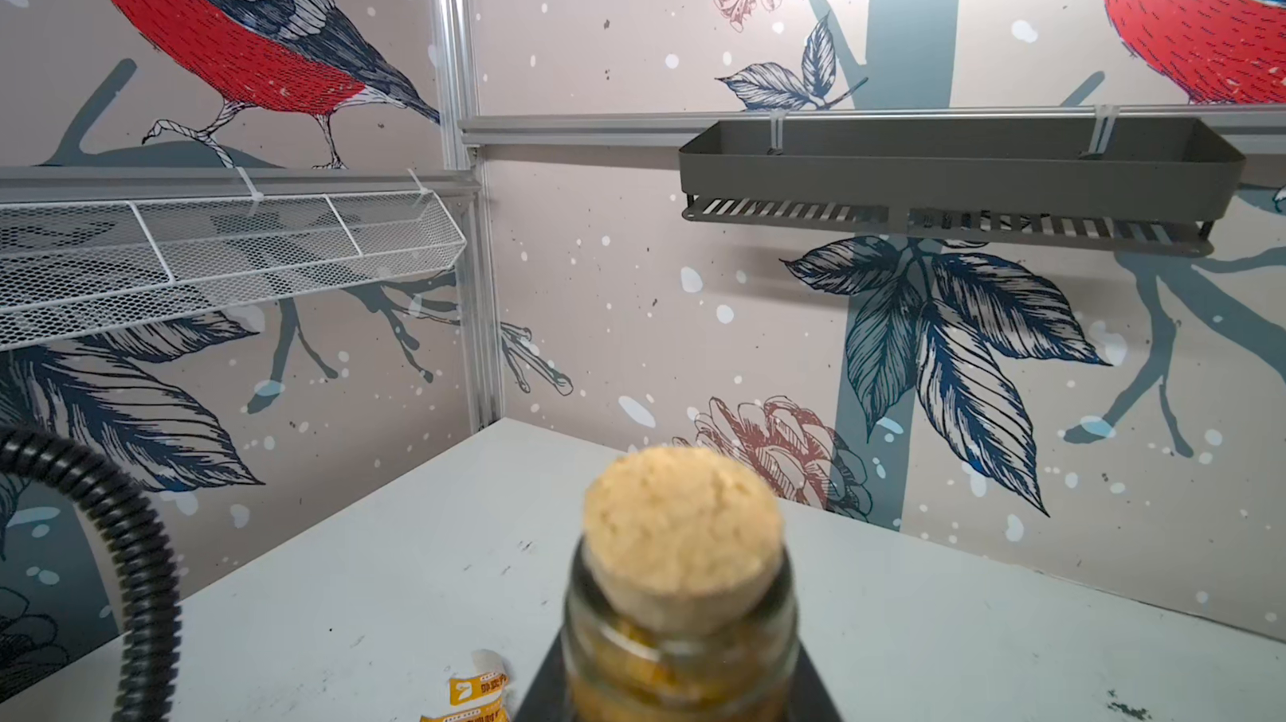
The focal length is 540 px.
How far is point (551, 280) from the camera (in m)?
0.80
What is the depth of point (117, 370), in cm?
49.2
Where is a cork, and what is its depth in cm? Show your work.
Position in the image: (681, 522)
Endpoints: (582, 541), (785, 541)
Span in the image = 785 - 582 = 203 px
Physical span ~ 2.2 cm
Depth = focal length * physical span / span in the image = 540 * 2.2 / 203 = 5.9 cm
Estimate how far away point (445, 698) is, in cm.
41.4
